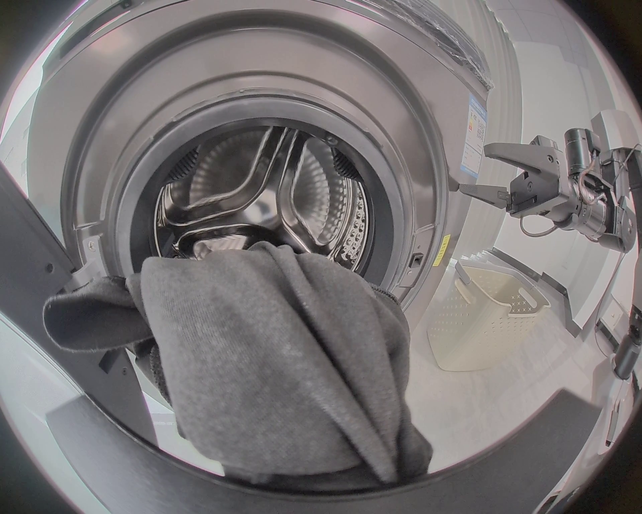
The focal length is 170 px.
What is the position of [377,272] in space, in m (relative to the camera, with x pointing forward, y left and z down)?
(0.240, -0.081, 0.023)

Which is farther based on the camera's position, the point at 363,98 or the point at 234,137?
the point at 234,137

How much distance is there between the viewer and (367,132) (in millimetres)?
125

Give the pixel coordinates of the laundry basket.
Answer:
(481, 320)

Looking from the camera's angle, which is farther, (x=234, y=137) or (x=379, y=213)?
(x=234, y=137)

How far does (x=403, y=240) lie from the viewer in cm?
20.2

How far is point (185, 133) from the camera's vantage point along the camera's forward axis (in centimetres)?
8.3

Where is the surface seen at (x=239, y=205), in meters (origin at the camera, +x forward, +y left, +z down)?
(0.372, 0.187, -0.117)

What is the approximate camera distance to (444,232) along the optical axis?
0.709 feet

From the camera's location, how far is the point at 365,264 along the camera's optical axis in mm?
267

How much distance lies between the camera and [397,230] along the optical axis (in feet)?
0.623

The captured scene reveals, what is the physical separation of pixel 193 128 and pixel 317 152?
37.3cm

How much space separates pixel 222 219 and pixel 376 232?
1.141 feet

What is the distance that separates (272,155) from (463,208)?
389mm

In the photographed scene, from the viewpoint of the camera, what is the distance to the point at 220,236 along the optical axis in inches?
15.70

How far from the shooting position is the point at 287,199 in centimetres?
40.5

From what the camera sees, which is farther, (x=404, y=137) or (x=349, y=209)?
(x=349, y=209)

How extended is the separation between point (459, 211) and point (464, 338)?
0.458 m
